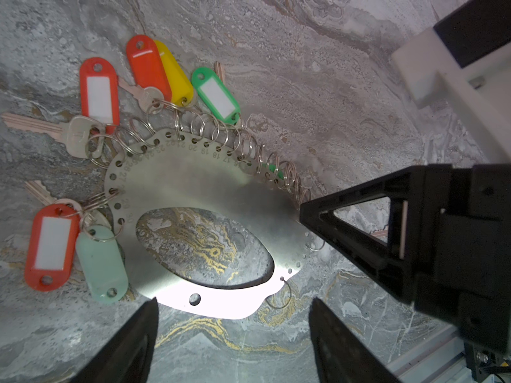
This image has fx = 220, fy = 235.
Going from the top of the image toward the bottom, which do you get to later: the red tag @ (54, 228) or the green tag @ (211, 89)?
the red tag

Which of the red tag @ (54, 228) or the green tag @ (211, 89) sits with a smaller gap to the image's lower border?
the red tag

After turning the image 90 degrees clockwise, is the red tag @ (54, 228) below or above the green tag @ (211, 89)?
above

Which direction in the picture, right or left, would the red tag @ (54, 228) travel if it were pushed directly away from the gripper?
left

